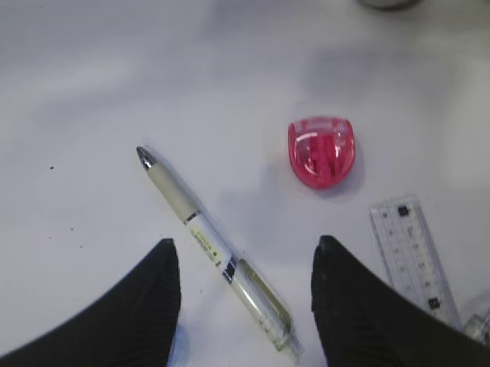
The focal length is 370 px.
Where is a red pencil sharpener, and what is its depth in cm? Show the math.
Location: (322, 147)
Opposite edges: (321, 117), (321, 188)
Apparent span = 188 − 117 = 71 px
Real span ≈ 4.2 cm
Depth = focal length × real span ÷ apparent span = 370 × 4.2 ÷ 71 = 21.9 cm
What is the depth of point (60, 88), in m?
0.25
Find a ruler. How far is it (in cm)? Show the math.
Location: (414, 267)
Opposite edges: (388, 277), (438, 260)
Apparent span = √((438 − 388)² + (277 − 260)²) = 53 px
Real span ≈ 3.1 cm
Depth = focal length × real span ÷ apparent span = 370 × 3.1 ÷ 53 = 21.6 cm
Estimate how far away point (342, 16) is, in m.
0.25
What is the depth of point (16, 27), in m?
0.26
